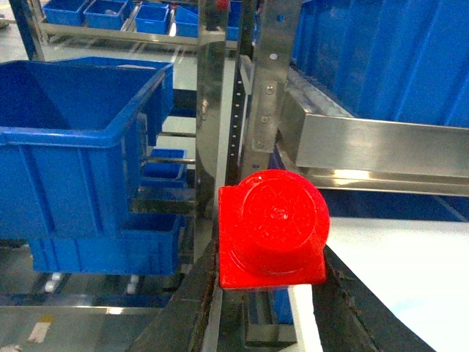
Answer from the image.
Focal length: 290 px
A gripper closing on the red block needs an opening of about 3.0 cm.
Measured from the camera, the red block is 7.4 cm away.
